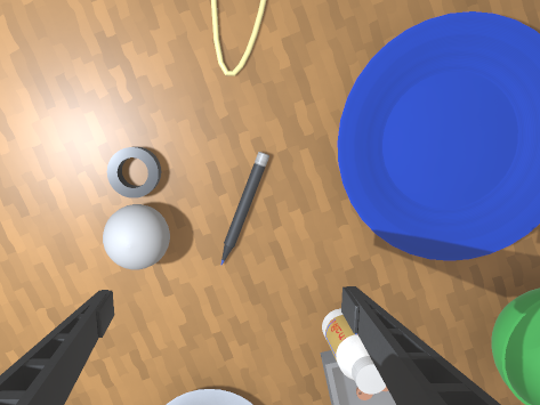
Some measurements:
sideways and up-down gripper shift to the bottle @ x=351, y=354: right by 12.0 cm and down by 14.8 cm
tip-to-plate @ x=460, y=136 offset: right by 25.1 cm, up by 5.4 cm and forward by 25.9 cm
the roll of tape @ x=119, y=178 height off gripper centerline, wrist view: up by 1.2 cm
